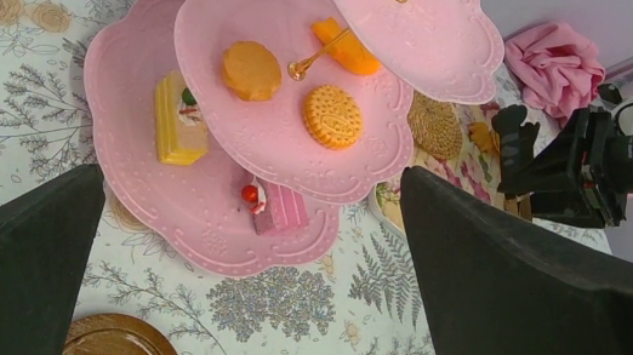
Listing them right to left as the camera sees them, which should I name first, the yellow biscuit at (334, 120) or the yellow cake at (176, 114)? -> The yellow biscuit.
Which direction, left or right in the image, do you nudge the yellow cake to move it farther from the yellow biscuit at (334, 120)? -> Left.
